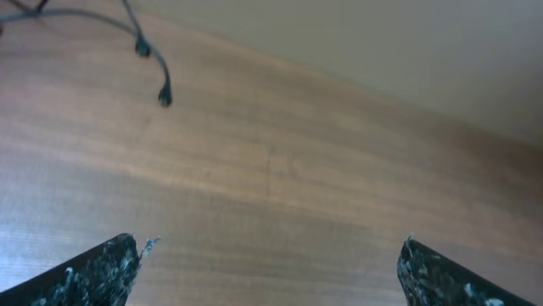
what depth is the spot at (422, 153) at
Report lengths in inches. about 21.5in
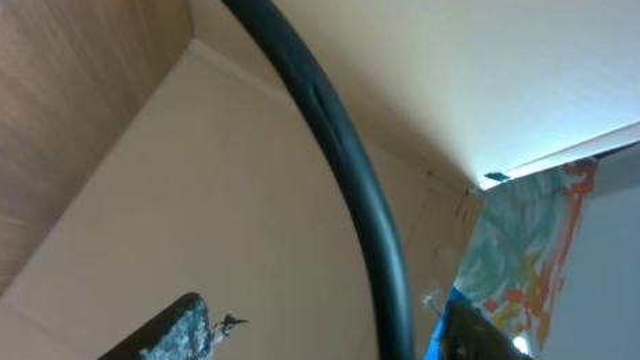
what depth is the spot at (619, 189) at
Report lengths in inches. about 102.3in
